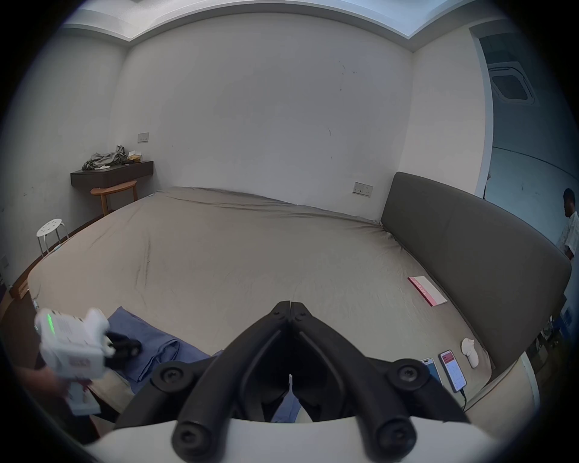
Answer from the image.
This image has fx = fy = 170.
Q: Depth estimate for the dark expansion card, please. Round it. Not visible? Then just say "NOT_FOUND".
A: NOT_FOUND
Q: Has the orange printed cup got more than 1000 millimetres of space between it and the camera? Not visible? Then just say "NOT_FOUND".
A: NOT_FOUND
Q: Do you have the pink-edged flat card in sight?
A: yes
